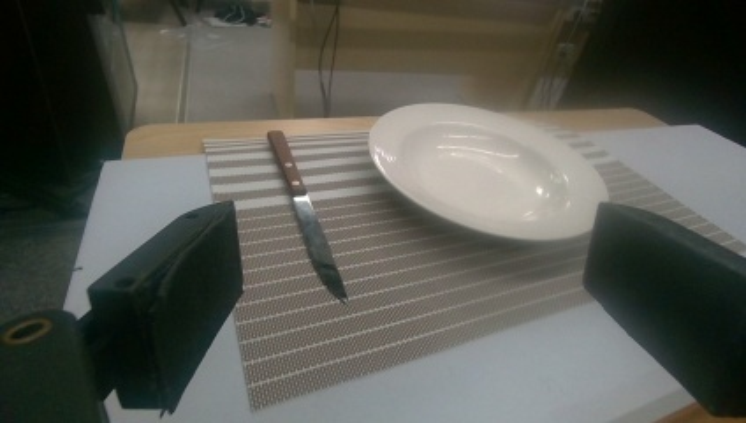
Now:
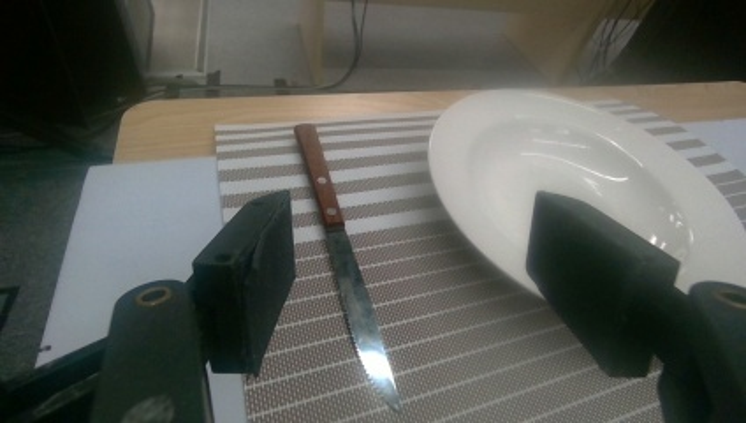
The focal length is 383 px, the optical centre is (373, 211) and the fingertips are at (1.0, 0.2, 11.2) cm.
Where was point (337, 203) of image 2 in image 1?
[301, 179]
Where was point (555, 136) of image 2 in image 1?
[466, 133]
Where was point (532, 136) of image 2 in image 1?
[449, 134]
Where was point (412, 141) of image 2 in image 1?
[362, 145]
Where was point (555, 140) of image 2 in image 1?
[466, 135]
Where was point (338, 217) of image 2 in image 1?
[302, 187]
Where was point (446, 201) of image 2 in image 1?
[385, 173]
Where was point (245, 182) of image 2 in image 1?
[228, 169]
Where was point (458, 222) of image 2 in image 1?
[395, 185]
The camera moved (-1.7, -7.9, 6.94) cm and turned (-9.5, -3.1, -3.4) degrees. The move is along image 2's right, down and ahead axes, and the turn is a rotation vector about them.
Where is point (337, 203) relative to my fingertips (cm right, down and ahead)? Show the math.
In image 1: (301, 179)
Lens distortion: small
With the camera's turn undone = (301, 179) rotated by (9.5, 3.1, 3.4) degrees = (324, 110)
Shift in y = 110 - 203 = -93 px
Pixels from centre = 110 - 211 = -101 px
Depth = (focal length × move down - pixels from centre × move ahead) / shift = (383 × (-7.9) - (-101) × 6.94) / (-93) = (-3025.7 - (-700.94)) / (-93) = -2324.76 / (-93) = 25.0 cm
Right of the camera = (x - centre x) × depth / focal length = (337 - 373) × 25.0 / 383 = -2.3 cm
Down from the camera = (y - centre y) × depth / focal length = (203 - 211) × 25.0 / 383 = -0.5 cm
Offset = (right, down, depth) - fingertips = (-2.3, -0.5, 25.0) - (1.0, 0.2, 11.2) = (-3.3, -0.7, 13.8) cm
Would closing now pinch that exact spot? no
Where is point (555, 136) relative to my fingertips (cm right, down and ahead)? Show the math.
In image 1: (466, 133)
Lens distortion: small
With the camera's turn undone = (466, 133) rotated by (9.5, 3.1, 3.4) degrees = (500, 69)
Shift in y = 69 - 136 = -67 px
Pixels from centre = 69 - 211 = -142 px
Depth = (focal length × move down - pixels from centre × move ahead) / shift = (383 × (-7.9) - (-142) × 6.94) / (-67) = (-3025.7 - (-985.48)) / (-67) = -2040.22 / (-67) = 30.5 cm
Right of the camera = (x - centre x) × depth / focal length = (555 - 373) × 30.5 / 383 = 14.5 cm
Down from the camera = (y - centre y) × depth / focal length = (136 - 211) × 30.5 / 383 = -6.0 cm
Offset = (right, down, depth) - fingertips = (14.5, -6.0, 30.5) - (1.0, 0.2, 11.2) = (13.5, -6.2, 19.3) cm
Would closing now pinch that exact spot? no
